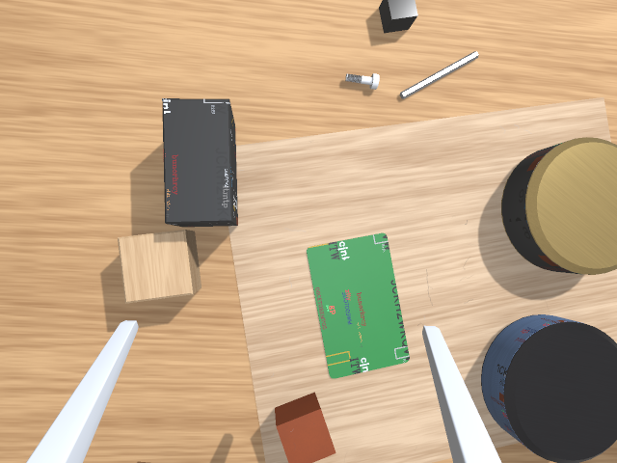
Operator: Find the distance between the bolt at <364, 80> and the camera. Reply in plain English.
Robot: That's 27.0 centimetres.
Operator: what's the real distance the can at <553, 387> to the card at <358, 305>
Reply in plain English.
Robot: That's roughly 12.4 centimetres.
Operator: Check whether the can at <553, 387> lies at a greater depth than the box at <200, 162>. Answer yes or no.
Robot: Yes
